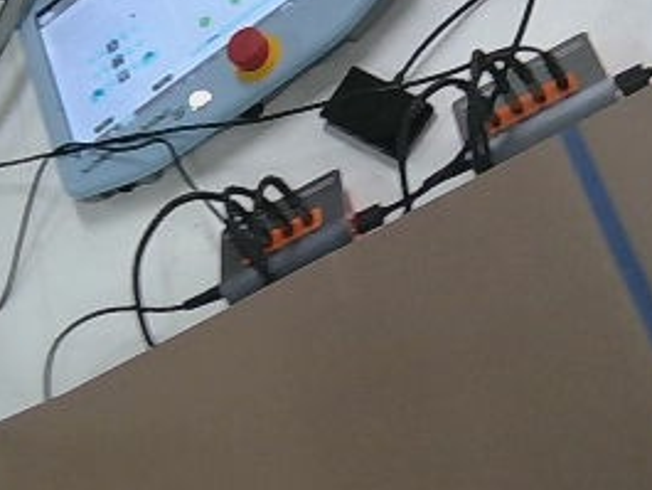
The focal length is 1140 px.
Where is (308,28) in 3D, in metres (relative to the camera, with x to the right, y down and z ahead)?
(-0.011, -0.144, 0.751)

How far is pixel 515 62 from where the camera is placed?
0.657 m

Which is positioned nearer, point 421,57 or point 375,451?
point 375,451

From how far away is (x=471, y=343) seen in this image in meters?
0.530

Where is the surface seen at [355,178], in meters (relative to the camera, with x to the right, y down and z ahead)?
(0.019, -0.042, 0.716)

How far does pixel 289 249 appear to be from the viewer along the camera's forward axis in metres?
0.660

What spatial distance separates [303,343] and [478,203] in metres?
0.111

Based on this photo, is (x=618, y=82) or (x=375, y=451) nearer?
(x=375, y=451)

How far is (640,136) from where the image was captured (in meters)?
0.535

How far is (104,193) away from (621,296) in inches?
16.27

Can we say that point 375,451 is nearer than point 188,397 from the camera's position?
Yes

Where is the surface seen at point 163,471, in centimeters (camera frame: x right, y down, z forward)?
(-8.1, 11.3, 57.3)

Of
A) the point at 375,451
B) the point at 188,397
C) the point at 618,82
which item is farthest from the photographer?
the point at 618,82

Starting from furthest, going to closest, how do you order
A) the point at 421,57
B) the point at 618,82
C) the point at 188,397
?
1. the point at 421,57
2. the point at 618,82
3. the point at 188,397

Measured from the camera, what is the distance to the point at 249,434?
561 millimetres

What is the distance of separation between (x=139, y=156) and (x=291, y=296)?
243 millimetres

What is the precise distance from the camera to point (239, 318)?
59.0 centimetres

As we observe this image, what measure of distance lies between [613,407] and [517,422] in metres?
0.042

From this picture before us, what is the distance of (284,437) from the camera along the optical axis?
21.75 inches

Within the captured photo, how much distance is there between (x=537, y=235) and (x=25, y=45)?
484 millimetres

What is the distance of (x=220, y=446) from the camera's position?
0.565 m

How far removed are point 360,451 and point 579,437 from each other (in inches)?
4.04

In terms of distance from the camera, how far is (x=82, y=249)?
0.791 m
